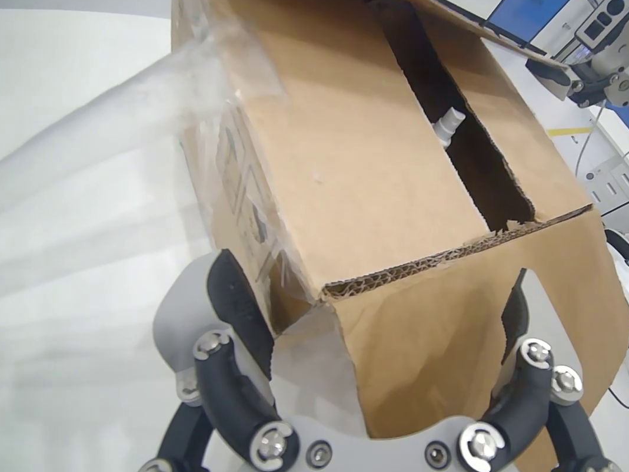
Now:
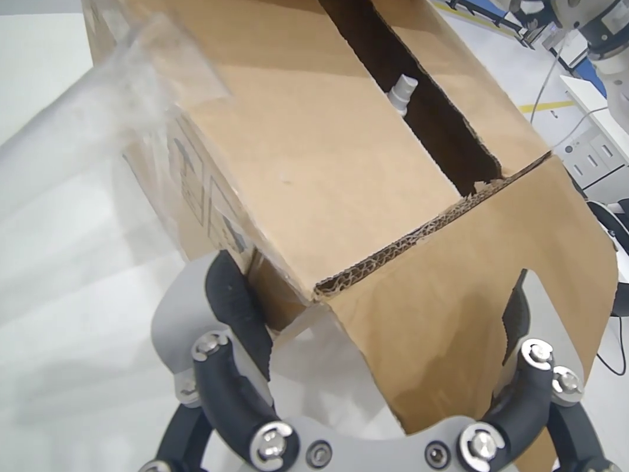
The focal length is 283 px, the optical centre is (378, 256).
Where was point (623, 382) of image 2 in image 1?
out of view
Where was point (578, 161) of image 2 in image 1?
[597, 188]
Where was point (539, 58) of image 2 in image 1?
hidden
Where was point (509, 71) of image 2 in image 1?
[532, 94]
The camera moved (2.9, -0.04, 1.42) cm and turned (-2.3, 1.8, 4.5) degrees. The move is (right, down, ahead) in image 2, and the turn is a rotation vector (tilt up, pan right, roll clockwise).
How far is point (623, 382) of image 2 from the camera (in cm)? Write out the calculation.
Match in image 1: out of view, so can't triangulate
Estimated depth ≈ 171.5 cm
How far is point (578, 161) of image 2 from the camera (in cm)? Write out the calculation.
Match in image 1: (597, 188)
Lens distortion: too large to triangulate
Estimated depth ≈ 249.6 cm
